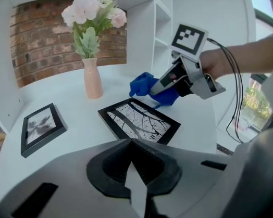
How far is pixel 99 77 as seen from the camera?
0.741ft

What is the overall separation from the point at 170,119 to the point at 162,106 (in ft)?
0.24

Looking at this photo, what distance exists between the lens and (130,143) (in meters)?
0.10

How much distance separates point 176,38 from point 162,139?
18.8cm

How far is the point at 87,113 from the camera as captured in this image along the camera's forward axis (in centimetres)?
18.1

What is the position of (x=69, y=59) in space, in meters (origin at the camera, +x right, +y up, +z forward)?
(-0.384, 0.281, 0.308)

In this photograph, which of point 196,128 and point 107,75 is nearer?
point 196,128

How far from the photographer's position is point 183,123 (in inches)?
7.07

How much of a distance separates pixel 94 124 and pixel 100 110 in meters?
0.03

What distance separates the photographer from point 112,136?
140 mm

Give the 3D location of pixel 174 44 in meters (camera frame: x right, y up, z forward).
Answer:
(0.074, 0.120, 0.113)

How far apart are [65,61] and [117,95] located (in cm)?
40.0

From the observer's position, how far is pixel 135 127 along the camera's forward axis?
151 millimetres

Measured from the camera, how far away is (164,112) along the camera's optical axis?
0.687ft

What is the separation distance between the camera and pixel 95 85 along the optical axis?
0.720 feet

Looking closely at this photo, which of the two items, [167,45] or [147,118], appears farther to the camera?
[167,45]

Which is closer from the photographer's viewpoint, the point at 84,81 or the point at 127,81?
the point at 84,81
